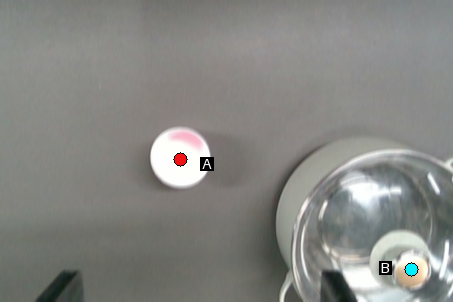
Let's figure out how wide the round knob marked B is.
4.0 centimetres

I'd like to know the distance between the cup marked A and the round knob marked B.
31.5 centimetres

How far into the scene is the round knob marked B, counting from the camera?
43.0 centimetres

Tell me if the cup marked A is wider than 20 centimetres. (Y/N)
N

